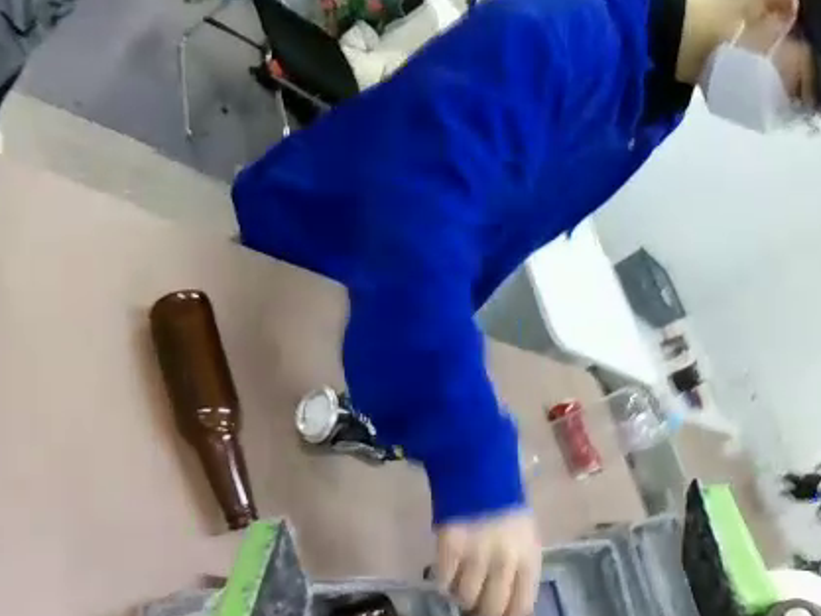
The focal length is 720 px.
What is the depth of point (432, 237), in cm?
57.6
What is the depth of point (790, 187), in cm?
352.0
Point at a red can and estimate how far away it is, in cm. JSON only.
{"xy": [581, 457], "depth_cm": 110.9}
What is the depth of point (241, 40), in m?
2.389
